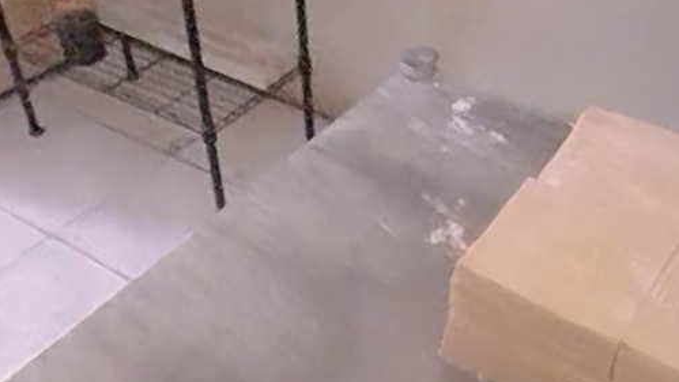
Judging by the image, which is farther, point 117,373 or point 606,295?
point 117,373

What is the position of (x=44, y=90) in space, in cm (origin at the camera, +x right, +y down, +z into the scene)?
(-61.7, -21.3, 186.4)

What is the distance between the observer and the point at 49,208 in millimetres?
1749

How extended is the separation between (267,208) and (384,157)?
8.0 centimetres

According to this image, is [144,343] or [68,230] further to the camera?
[68,230]

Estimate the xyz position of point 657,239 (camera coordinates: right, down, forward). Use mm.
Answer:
(144, 22, 370)

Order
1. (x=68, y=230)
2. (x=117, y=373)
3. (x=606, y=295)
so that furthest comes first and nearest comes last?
(x=68, y=230) → (x=117, y=373) → (x=606, y=295)

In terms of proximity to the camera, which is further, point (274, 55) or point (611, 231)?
point (274, 55)

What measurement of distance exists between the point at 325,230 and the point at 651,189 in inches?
6.68

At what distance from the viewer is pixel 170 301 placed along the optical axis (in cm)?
41.8

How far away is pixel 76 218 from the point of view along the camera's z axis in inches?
69.10

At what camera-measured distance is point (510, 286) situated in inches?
13.87

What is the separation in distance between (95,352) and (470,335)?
6.65 inches

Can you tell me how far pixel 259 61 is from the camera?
157.6 centimetres

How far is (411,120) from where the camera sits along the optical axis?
527 mm

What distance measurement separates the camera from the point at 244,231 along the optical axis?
45.4 centimetres

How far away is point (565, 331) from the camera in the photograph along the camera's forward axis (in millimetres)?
344

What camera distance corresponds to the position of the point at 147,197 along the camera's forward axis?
1.842 m

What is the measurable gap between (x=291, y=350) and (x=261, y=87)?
1.233 metres

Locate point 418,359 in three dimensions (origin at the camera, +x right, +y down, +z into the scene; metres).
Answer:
(0.037, 0.079, 0.392)

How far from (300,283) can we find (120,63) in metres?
1.373

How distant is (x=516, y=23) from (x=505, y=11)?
3.3 cm

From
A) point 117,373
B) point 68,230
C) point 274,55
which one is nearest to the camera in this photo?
point 117,373
